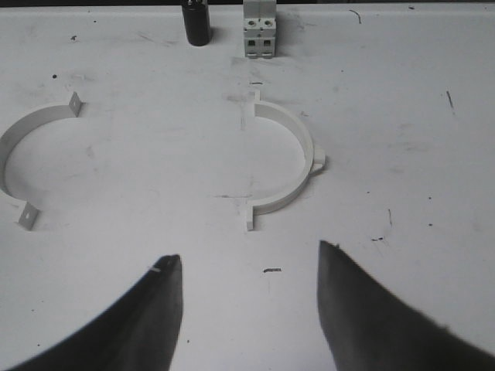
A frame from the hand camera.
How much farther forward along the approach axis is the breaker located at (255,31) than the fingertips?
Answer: 35.1 centimeters.
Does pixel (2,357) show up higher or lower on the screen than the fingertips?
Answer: Lower.
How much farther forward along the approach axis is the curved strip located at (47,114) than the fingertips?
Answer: 30.2 centimeters.
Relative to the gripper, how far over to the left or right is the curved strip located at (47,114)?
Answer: 21.3 centimeters to the left.
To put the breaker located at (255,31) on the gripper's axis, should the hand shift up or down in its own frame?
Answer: Up.
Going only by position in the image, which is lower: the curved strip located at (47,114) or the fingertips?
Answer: The fingertips.
